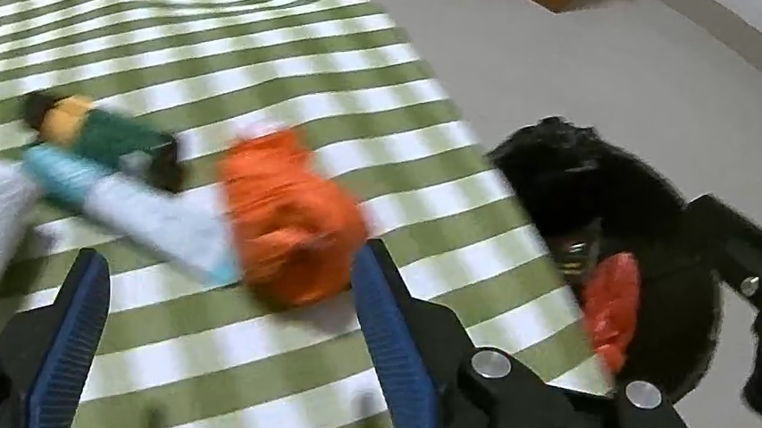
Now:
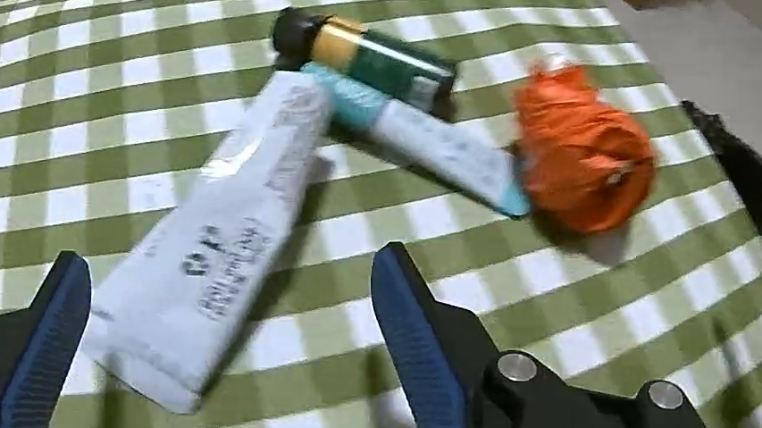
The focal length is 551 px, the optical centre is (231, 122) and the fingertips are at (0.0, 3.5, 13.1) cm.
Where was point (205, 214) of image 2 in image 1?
out of view
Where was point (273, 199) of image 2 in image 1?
out of view
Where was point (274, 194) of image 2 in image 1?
out of view
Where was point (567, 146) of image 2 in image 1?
[247, 222]
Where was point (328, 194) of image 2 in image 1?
[45, 267]
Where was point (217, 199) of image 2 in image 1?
out of view
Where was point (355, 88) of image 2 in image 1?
[76, 166]
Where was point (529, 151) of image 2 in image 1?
[233, 221]
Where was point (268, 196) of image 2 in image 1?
out of view
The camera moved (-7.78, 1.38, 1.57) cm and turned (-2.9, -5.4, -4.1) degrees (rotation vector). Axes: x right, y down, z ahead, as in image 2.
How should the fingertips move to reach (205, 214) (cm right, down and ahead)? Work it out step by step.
In image 1: out of view, so can't triangulate
Estimated depth ≈ 13.9 cm
Right of the camera = (x - centre x) · depth / focal length = (205 - 231) · 13.9 / 551 = -0.7 cm
Down from the camera = (y - centre y) · depth / focal length = (214 - 122) · 13.9 / 551 = 2.3 cm
From the fingertips = (right, down, depth) - fingertips = (-0.7, 2.3, 13.9) - (0.0, 3.5, 13.1) = (-0.7, -1.2, 0.8) cm
Between the fingers? maybe
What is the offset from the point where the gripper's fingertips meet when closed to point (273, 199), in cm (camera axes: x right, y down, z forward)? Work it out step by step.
In image 1: out of view, so can't triangulate
Estimated depth ≈ 13.8 cm
Right of the camera = (x - centre x) · depth / focal length = (273 - 231) · 13.8 / 551 = 1.1 cm
Down from the camera = (y - centre y) · depth / focal length = (199 - 122) · 13.8 / 551 = 1.9 cm
From the fingertips = (right, down, depth) - fingertips = (1.1, 1.9, 13.8) - (0.0, 3.5, 13.1) = (1.1, -1.6, 0.7) cm
Between the fingers? maybe
